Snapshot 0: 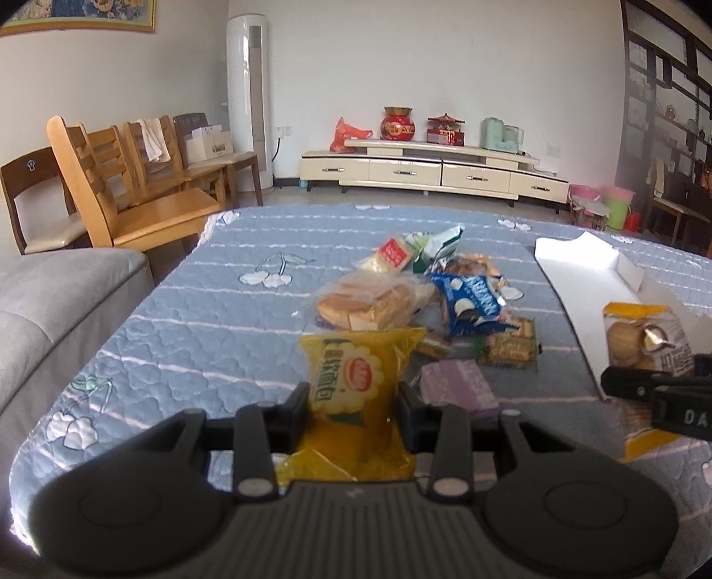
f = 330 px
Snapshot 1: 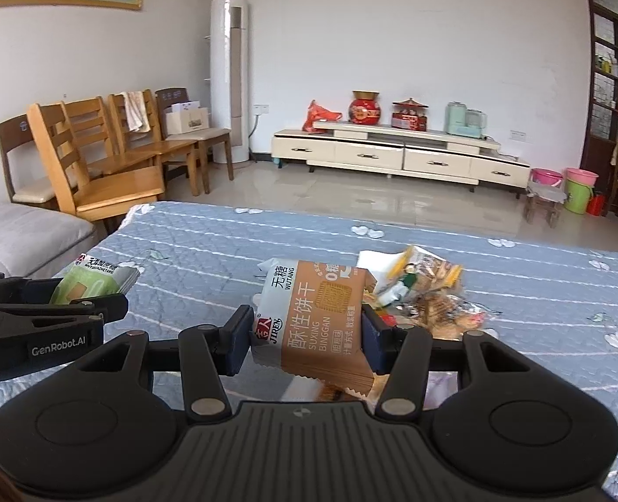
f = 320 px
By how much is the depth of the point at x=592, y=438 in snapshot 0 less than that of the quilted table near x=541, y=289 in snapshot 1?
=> 24.4cm
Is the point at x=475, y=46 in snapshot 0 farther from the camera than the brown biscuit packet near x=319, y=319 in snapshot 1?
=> yes
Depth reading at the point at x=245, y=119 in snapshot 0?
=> about 210.5cm
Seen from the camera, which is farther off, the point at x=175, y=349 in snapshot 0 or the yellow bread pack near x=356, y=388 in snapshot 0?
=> the point at x=175, y=349 in snapshot 0
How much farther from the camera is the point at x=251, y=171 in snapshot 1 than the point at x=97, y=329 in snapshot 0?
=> 209.1cm
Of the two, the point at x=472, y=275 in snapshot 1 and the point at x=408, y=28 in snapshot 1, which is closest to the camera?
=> the point at x=472, y=275 in snapshot 1
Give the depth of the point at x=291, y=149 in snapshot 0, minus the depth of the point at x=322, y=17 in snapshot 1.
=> 36.8cm
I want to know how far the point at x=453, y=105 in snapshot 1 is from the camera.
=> about 216.2cm
